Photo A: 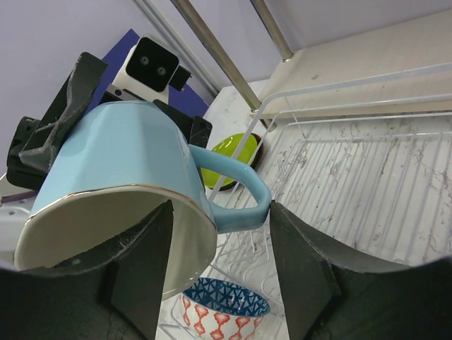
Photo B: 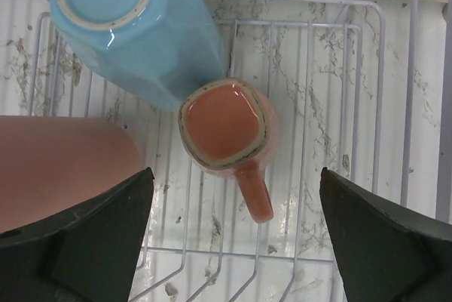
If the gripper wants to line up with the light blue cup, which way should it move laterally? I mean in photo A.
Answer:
left
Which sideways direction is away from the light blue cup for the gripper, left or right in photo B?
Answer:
right
